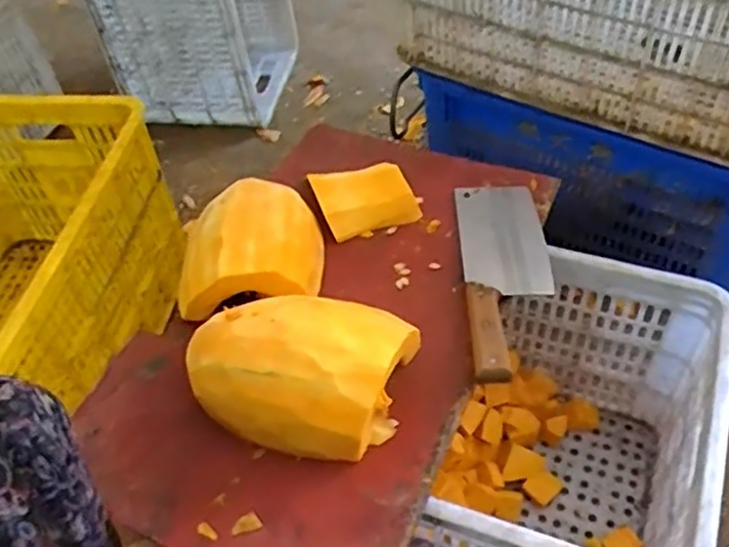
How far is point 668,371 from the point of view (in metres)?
0.790

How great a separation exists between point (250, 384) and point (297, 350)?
0.170ft

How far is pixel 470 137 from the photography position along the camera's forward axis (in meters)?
0.983

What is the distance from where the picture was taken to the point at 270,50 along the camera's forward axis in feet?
4.333

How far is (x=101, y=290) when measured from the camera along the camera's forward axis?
2.750 ft

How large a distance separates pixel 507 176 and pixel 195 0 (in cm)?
60.2

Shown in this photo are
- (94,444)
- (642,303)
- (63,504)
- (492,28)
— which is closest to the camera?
(63,504)

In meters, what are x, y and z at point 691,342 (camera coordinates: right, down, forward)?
(0.370, 0.078, 0.750)

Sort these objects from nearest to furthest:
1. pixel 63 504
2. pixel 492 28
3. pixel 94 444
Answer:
pixel 63 504 → pixel 94 444 → pixel 492 28

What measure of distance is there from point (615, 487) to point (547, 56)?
531 millimetres

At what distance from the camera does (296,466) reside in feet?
1.911

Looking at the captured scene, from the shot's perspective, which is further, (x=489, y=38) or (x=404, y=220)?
(x=489, y=38)

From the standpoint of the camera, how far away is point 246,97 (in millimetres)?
1201

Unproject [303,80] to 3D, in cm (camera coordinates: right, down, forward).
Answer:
(-11.8, -37.7, 133.4)

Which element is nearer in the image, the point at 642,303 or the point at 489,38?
the point at 642,303

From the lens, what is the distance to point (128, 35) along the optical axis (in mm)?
1103

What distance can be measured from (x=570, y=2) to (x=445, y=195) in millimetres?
261

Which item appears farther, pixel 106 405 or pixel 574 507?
pixel 574 507

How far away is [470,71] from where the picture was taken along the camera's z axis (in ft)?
2.953

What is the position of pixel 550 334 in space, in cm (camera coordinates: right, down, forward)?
(22.5, 7.4, 80.9)

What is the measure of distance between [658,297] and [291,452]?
1.391 feet

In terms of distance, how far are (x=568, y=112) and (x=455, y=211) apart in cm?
22.3

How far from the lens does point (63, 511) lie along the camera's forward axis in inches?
16.90
